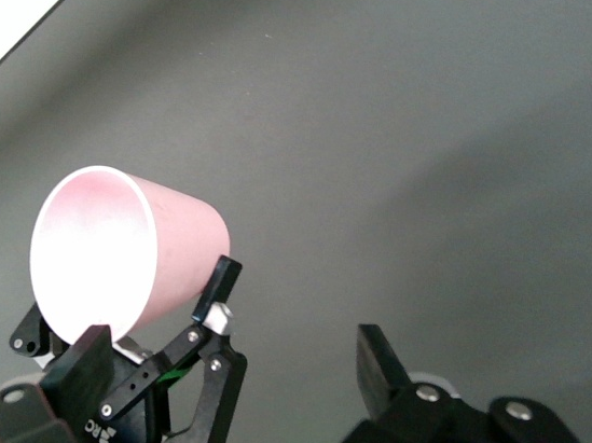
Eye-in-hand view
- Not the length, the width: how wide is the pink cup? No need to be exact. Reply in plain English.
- Maybe 9 cm.
